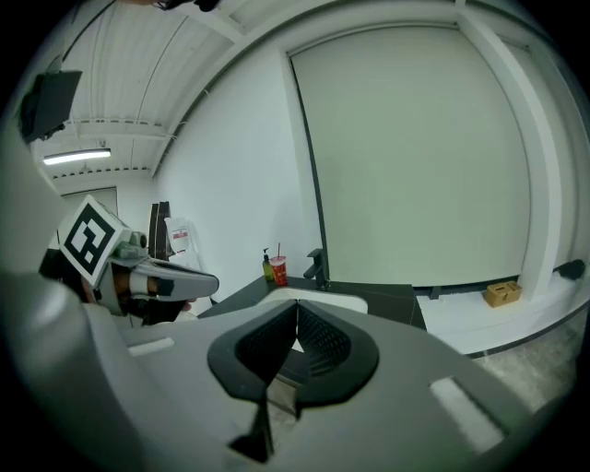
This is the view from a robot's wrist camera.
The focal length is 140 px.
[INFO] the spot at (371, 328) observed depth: 66 mm
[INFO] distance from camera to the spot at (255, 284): 719 mm
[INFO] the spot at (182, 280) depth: 125 mm
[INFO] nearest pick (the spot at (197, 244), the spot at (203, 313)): the spot at (203, 313)
